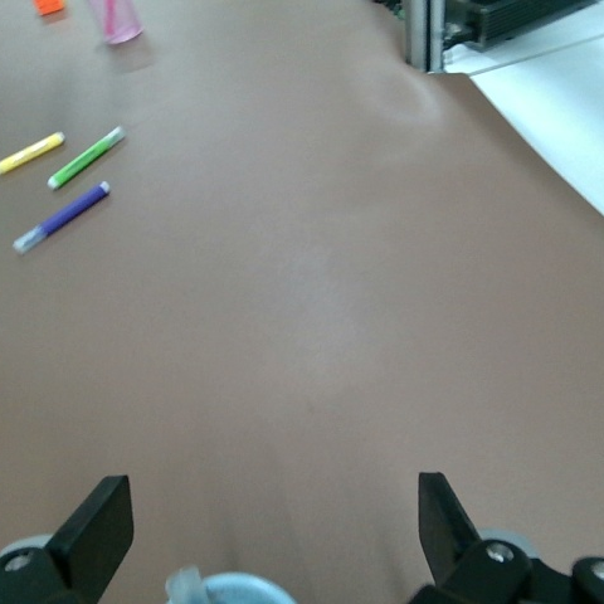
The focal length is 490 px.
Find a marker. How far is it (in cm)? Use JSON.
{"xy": [96, 194], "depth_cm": 61.0}
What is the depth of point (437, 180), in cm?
52.5
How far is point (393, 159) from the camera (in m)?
0.563
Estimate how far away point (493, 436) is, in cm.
34.1
